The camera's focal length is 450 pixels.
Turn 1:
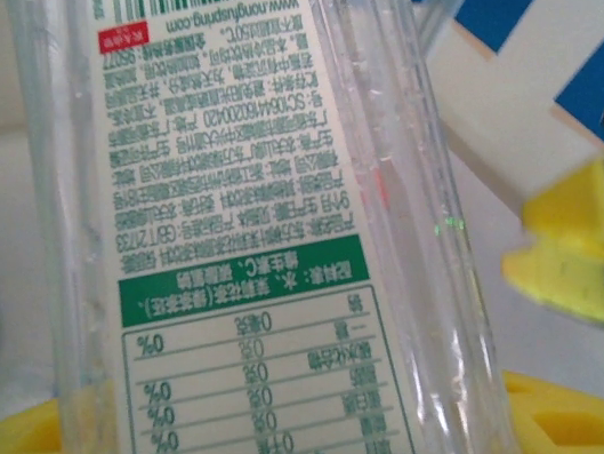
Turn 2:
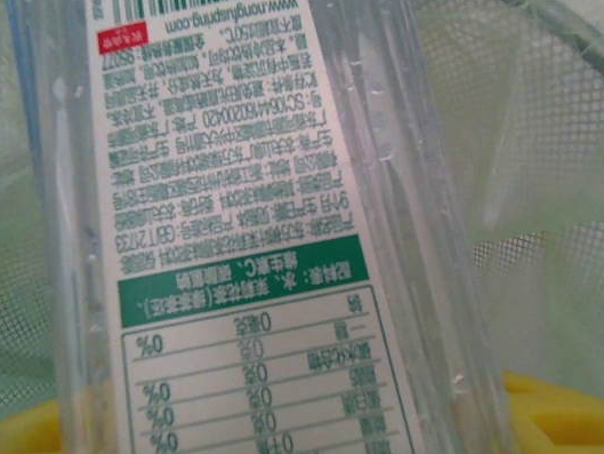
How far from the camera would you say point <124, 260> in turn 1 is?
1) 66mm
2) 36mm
1) 66mm

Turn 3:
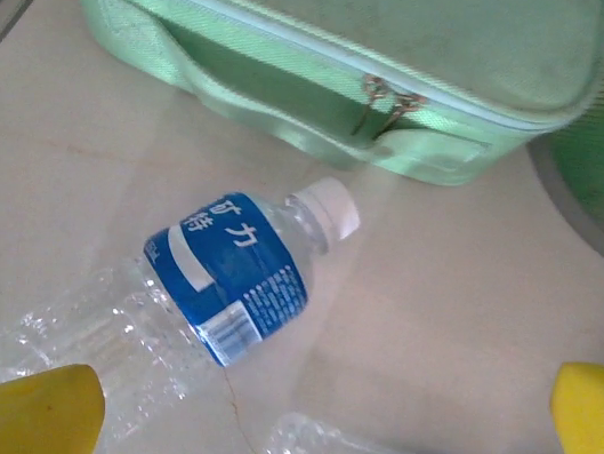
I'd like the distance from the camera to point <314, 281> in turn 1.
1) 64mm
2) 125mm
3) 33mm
1) 64mm

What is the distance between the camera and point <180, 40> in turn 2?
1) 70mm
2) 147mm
1) 70mm

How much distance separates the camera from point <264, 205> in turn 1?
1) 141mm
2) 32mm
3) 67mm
3) 67mm

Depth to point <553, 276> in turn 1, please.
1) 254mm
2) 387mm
1) 254mm

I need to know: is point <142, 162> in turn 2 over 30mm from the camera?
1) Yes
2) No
1) Yes

